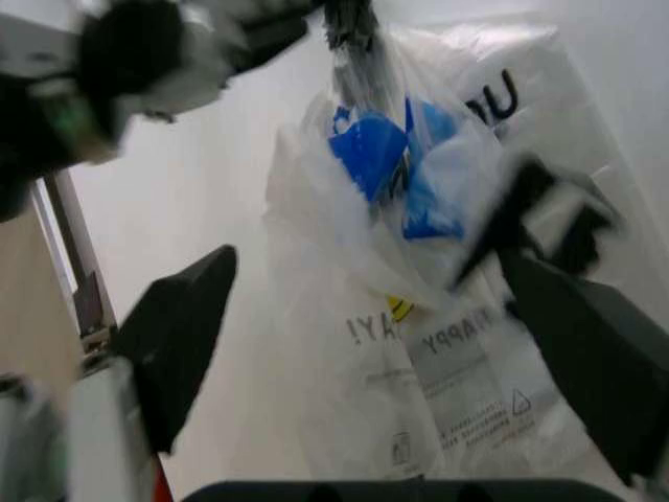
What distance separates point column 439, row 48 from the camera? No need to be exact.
33 cm.
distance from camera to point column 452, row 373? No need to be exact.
35 cm.
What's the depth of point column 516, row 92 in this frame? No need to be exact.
29 cm.
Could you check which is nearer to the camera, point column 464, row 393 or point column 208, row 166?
Point column 464, row 393.
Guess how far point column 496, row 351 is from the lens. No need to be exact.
34 cm.
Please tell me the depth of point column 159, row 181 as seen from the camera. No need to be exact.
65 cm.
